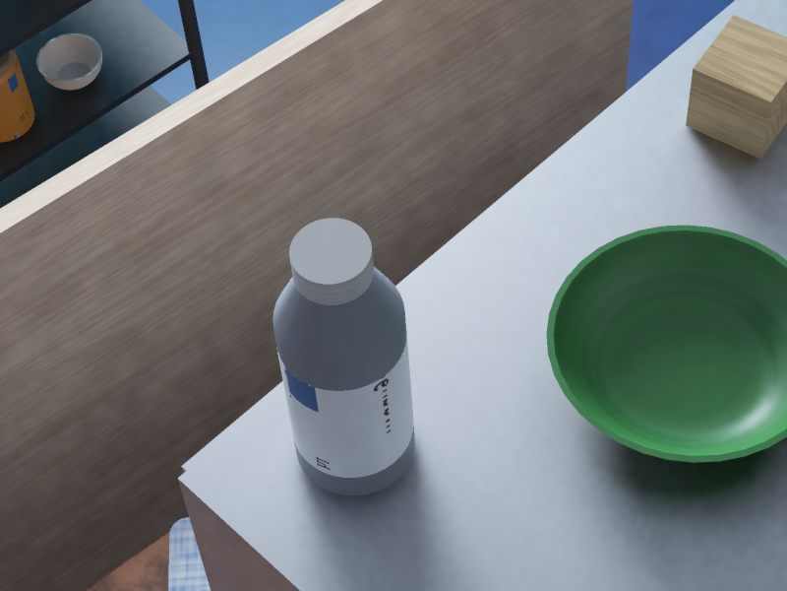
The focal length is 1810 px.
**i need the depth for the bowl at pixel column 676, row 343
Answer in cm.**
About 78.2 cm

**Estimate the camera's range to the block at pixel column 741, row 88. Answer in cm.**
About 81.8 cm

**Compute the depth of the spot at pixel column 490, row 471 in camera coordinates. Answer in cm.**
About 75.5 cm

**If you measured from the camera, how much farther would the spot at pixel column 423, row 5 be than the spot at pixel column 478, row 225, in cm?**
About 69.0 cm

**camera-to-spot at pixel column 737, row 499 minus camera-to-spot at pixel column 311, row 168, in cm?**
About -82.6 cm

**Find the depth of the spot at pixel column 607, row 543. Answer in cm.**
About 73.3 cm

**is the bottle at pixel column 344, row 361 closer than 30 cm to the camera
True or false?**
False

